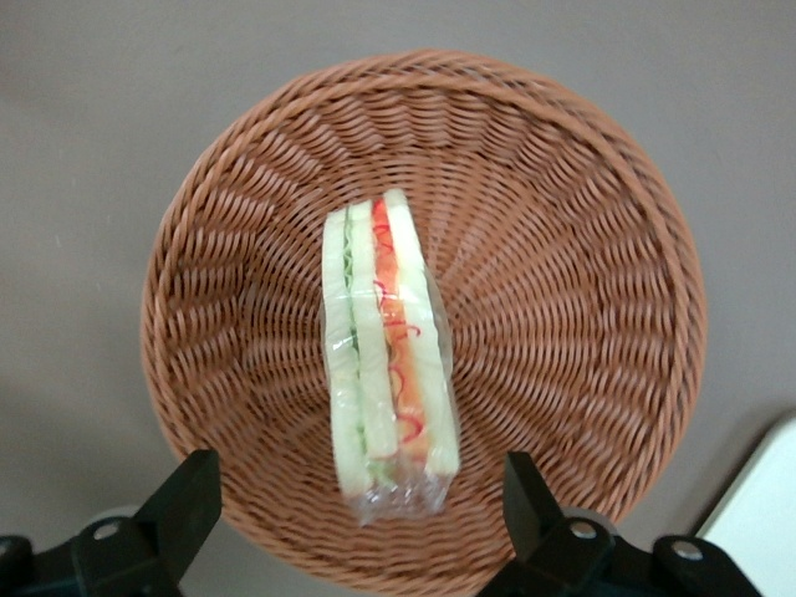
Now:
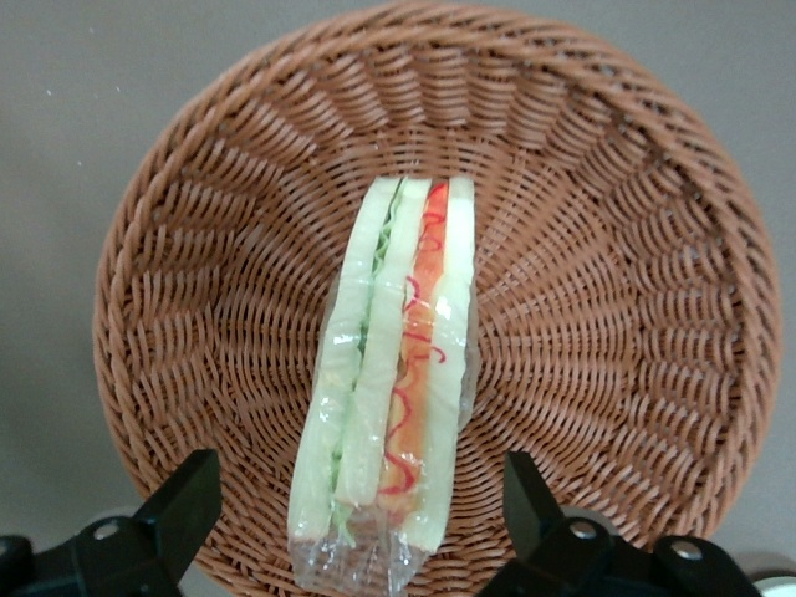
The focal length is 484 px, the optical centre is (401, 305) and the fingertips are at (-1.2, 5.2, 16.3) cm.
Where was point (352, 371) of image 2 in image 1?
[353, 364]
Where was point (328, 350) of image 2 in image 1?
[331, 355]
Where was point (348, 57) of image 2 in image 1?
[308, 112]
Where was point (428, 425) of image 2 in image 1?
[420, 383]
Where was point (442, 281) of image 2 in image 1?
[399, 275]
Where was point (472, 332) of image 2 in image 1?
[434, 305]
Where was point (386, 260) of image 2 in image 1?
[354, 274]
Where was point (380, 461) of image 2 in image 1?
[393, 421]
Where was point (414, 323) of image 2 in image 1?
[389, 314]
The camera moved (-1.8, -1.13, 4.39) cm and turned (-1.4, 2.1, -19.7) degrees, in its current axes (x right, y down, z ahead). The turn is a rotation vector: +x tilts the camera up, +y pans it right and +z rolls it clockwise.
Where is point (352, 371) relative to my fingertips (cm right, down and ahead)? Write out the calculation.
In image 1: (353, 364)
Lens distortion: small
Without the rotation = (353, 364) rotated by (1.4, -2.1, 19.7) degrees = (320, 330)
Parallax in y = 330 - 371 = -41 px
Pixels from centre = 330 - 305 = 25 px
Depth = (focal length * move down - pixels from centre * move ahead) / parallax = (484 * (-1.13) - 25 * 4.39) / (-41) = (-546.92 - 109.75) / (-41) = -656.67 / (-41) = 16.0 cm
Right of the camera = (x - centre x) * depth / focal length = (352 - 401) * 16.0 / 484 = -1.6 cm
Down from the camera = (y - centre y) * depth / focal length = (371 - 305) * 16.0 / 484 = 2.2 cm
Offset = (right, down, depth) - fingertips = (-1.6, 2.2, 16.0) - (-1.2, 5.2, 16.3) = (-0.4, -3.0, -0.3) cm
Between the fingers? no
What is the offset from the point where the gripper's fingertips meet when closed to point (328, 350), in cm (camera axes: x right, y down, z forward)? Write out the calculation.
In image 1: (331, 355)
Lens distortion: small
Without the rotation = (331, 355) rotated by (1.4, -2.1, 19.7) degrees = (302, 314)
Parallax in y = 314 - 350 = -36 px
Pixels from centre = 314 - 305 = 9 px
Depth = (focal length * move down - pixels from centre * move ahead) / parallax = (484 * (-1.13) - 9 * 4.39) / (-36) = (-546.92 - 39.51) / (-36) = -586.43 / (-36) = 16.3 cm
Right of the camera = (x - centre x) * depth / focal length = (328 - 401) * 16.3 / 484 = -2.5 cm
Down from the camera = (y - centre y) * depth / focal length = (350 - 305) * 16.3 / 484 = 1.5 cm
Offset = (right, down, depth) - fingertips = (-2.5, 1.5, 16.3) - (-1.2, 5.2, 16.3) = (-1.3, -3.7, 0.0) cm
Between the fingers? no
